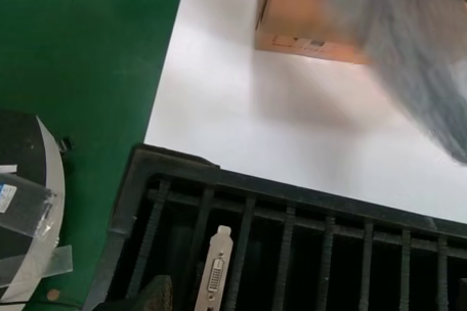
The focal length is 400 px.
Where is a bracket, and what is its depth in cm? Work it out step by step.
Position in the image: (211, 289)
Endpoints: (199, 288), (223, 294)
Apparent span = sqrt((223 - 199)^2 + (294 - 288)^2) = 25 px
Actual span: about 2.1 cm
Distance = focal length * actual span / apparent span = 400 * 2.1 / 25 = 33.6 cm
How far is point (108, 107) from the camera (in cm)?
123.0
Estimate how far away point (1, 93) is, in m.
1.175
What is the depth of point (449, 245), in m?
0.400
